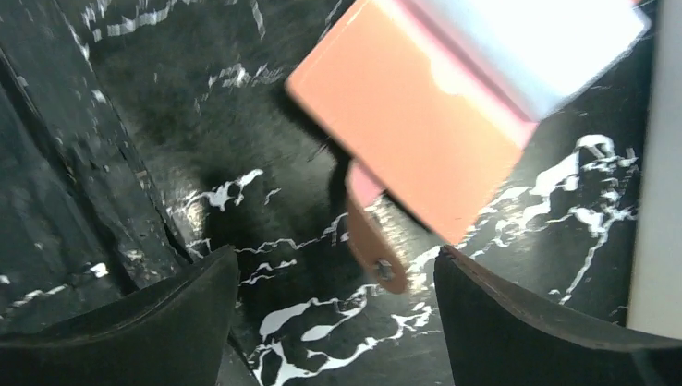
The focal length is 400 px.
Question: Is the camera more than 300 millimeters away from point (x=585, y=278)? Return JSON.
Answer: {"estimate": false}

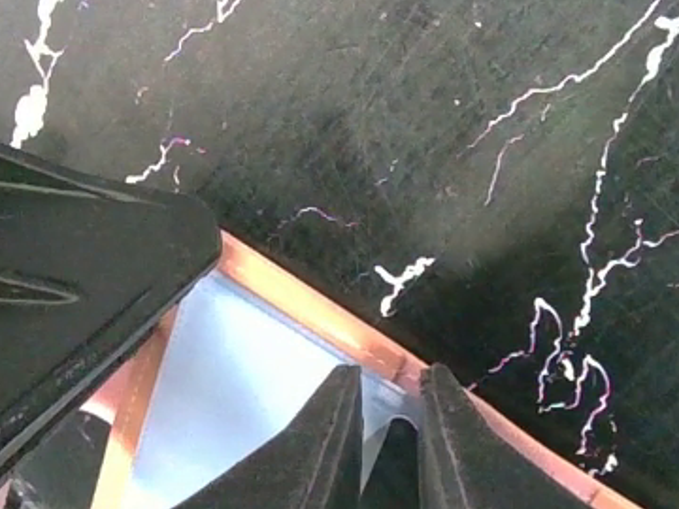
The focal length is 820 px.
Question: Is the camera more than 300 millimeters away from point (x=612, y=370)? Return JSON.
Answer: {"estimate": false}

